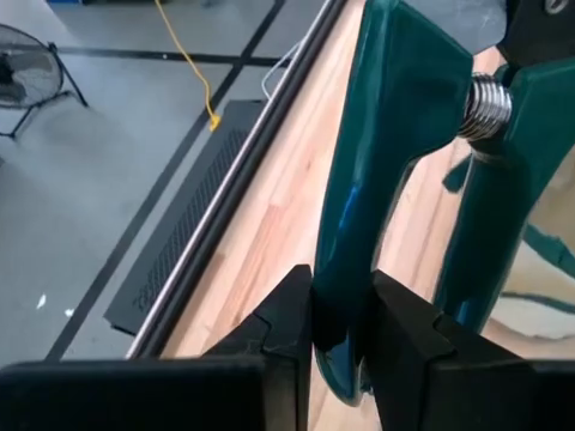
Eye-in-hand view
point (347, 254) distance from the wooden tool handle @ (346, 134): no wooden tool handle in this image
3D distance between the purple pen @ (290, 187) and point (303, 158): not in frame
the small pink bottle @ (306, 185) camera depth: no small pink bottle in view
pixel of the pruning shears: (395, 156)
